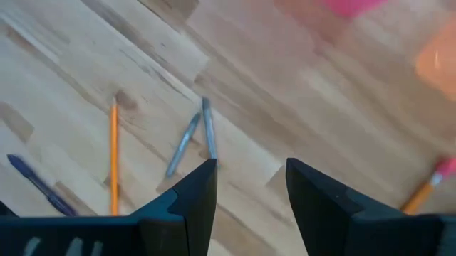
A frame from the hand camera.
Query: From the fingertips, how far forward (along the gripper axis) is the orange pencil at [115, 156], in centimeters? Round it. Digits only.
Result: 17
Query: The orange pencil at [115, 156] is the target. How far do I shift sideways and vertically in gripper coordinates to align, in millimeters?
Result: 164 to the left, then 85 down
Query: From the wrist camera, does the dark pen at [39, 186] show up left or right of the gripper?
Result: left
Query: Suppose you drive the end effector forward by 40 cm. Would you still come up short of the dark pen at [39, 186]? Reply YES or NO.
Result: NO
